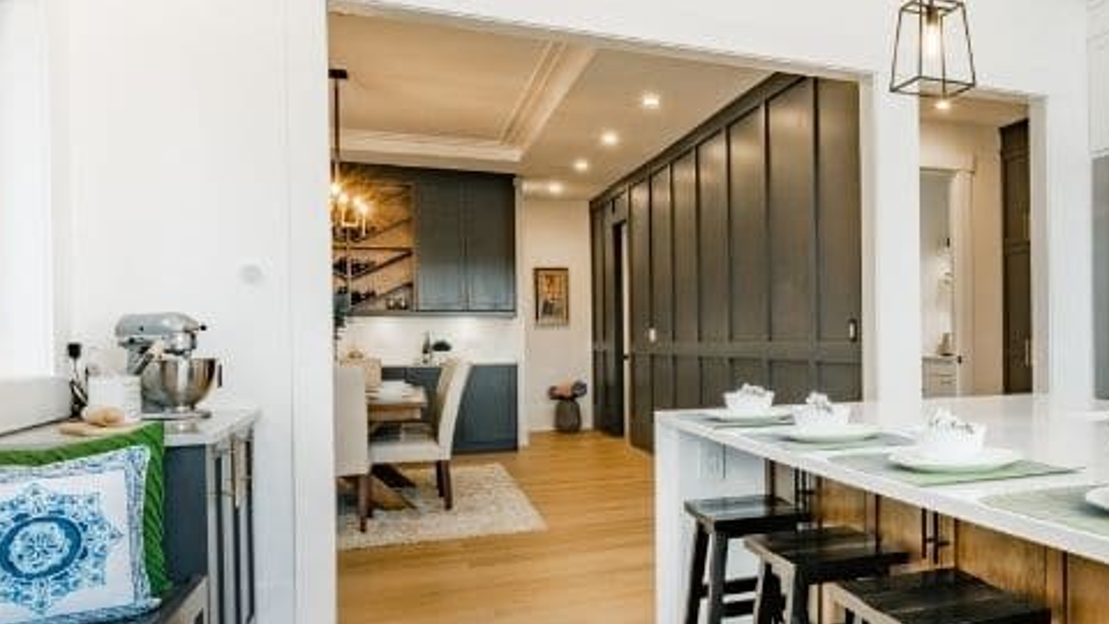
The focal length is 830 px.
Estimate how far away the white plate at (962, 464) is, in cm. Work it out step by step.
Edges: (888, 461), (1017, 461)
Physical span ≈ 24.9 cm
Span in the image = 1017 - 888 = 129 px
Distance from the camera = focal length × physical span / span in the image = 830 × 24.9 / 129 = 160.2 cm
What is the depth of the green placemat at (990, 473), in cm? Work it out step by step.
Edges: (889, 469), (1072, 469)
Physical span ≈ 34.3 cm
Span in the image = 1072 - 889 = 183 px
Distance from the camera = focal length × physical span / span in the image = 830 × 34.3 / 183 = 155.6 cm
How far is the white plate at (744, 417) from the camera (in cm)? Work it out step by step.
Edges: (707, 419), (792, 415)
Physical span ≈ 25.4 cm
Span in the image = √((792 - 707)² + (419 - 415)²) = 85 px
Distance from the camera = focal length × physical span / span in the image = 830 × 25.4 / 85 = 248.0 cm
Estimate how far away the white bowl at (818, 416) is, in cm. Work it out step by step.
Edges: (793, 419), (850, 415)
Physical span ≈ 14.8 cm
Span in the image = √((850 - 793)² + (419 - 415)²) = 57 px
Distance from the camera = focal length × physical span / span in the image = 830 × 14.8 / 57 = 215.5 cm
